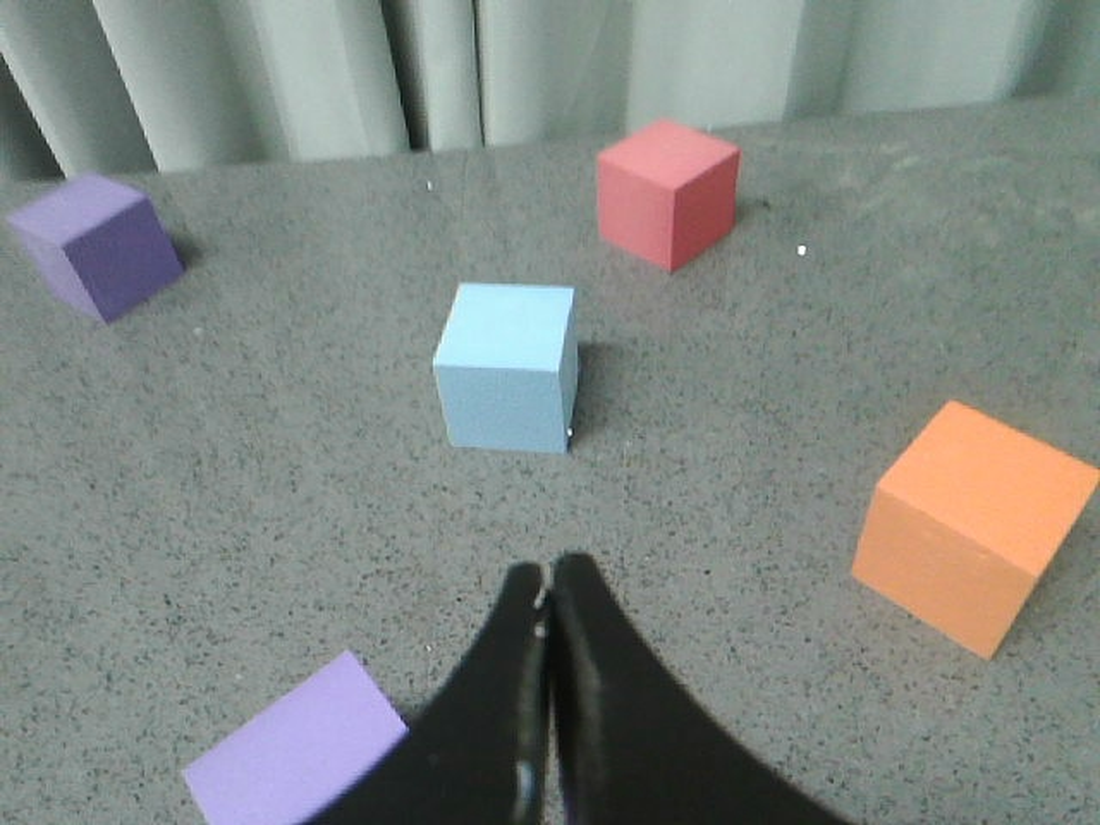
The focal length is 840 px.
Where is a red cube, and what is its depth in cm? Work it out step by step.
Location: (666, 181)
Edge pixels: (660, 264), (672, 122)
Apparent size = √((672 - 660)² + (264 - 122)²) = 143 px
Physical size ≈ 8.9 cm
Distance from the camera = focal length · physical size / apparent size = 840 · 8.9 / 143 = 52.3 cm
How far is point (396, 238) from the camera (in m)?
0.566
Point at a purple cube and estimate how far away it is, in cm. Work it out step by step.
Location: (97, 241)
Edge pixels: (62, 184), (137, 303)
Apparent size = √((137 - 62)² + (303 - 184)²) = 141 px
Physical size ≈ 8.4 cm
Distance from the camera = focal length · physical size / apparent size = 840 · 8.4 / 141 = 50.0 cm
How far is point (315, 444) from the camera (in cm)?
43.9
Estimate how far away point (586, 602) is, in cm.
9.8
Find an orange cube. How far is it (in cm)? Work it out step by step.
Location: (971, 514)
Edge pixels: (910, 611), (1019, 432)
Apparent size = √((1019 - 910)² + (611 - 432)²) = 210 px
Physical size ≈ 8.2 cm
Distance from the camera = focal length · physical size / apparent size = 840 · 8.2 / 210 = 32.8 cm
